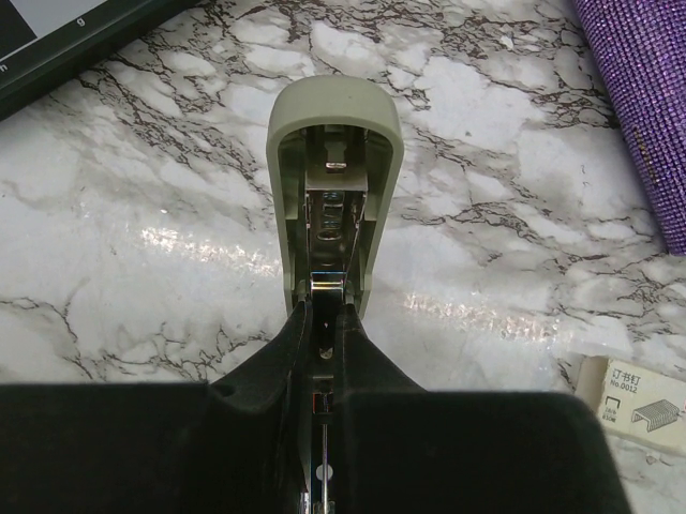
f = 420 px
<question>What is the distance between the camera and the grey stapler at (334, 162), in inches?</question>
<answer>About 3.6 in.</answer>
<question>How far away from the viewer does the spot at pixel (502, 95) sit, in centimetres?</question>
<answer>About 21.0 cm.</answer>
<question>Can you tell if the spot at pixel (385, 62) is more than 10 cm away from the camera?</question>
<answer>Yes.</answer>
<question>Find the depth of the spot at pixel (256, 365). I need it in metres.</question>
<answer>About 0.090 m.</answer>
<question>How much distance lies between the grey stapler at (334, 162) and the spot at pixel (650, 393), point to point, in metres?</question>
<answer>About 0.183 m.</answer>
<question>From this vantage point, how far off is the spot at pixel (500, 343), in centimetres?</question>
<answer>About 19.5 cm.</answer>
